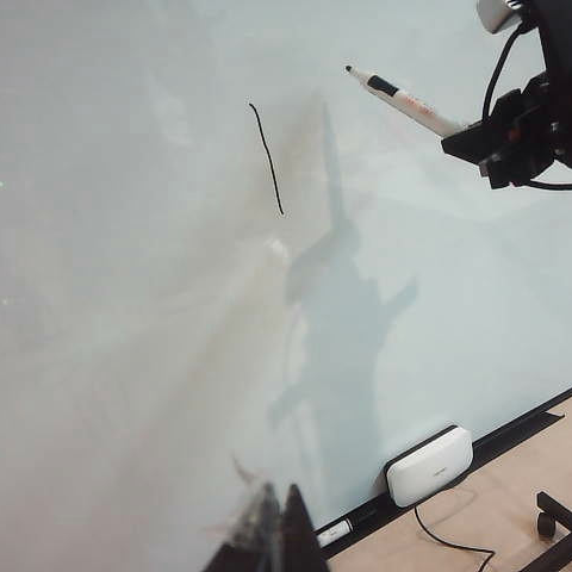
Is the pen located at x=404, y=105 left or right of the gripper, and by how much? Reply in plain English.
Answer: 65 millimetres to the right, roughly.
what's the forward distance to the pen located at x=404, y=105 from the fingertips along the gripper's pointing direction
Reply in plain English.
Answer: 392 millimetres more.
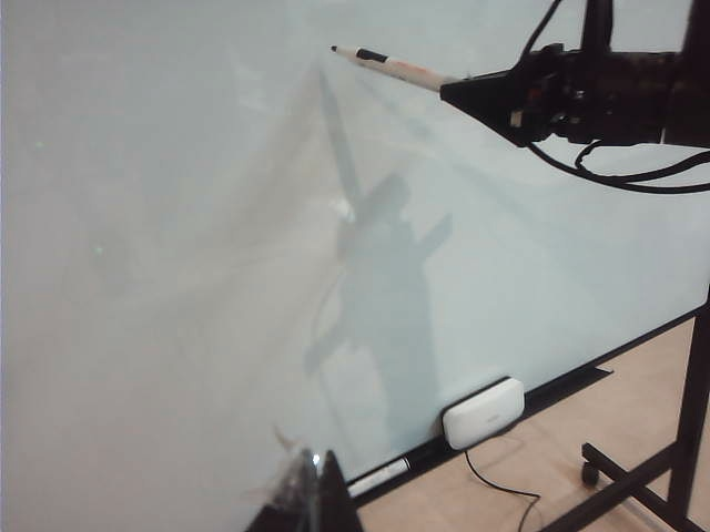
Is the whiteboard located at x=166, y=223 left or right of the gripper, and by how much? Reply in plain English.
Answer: 173 millimetres to the left, roughly.
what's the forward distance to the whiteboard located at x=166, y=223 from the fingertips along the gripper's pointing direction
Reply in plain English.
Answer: 353 millimetres more.
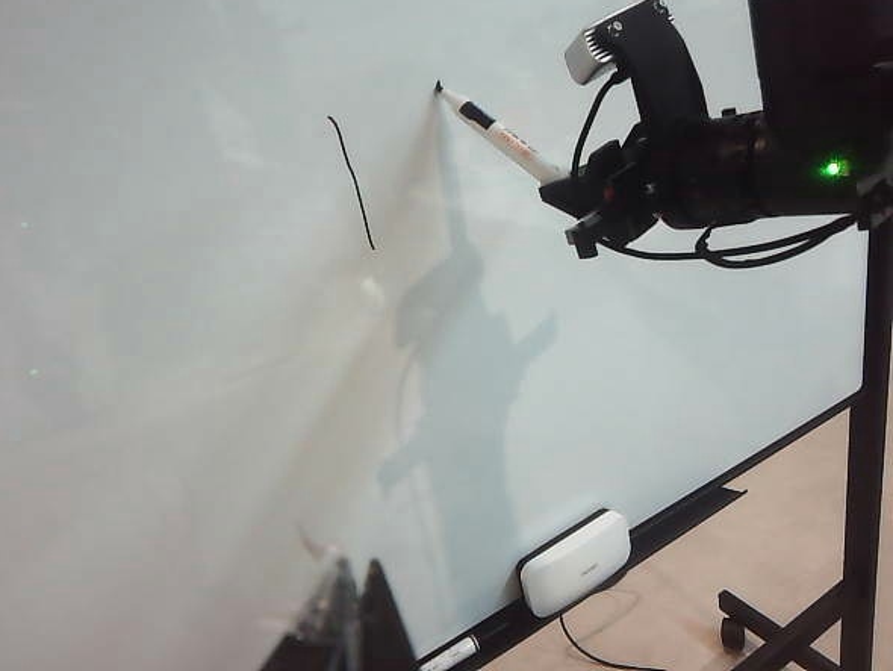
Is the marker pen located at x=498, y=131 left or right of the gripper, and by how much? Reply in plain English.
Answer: 60 millimetres to the right, roughly.
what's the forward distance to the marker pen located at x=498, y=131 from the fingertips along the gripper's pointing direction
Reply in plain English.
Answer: 428 millimetres more.
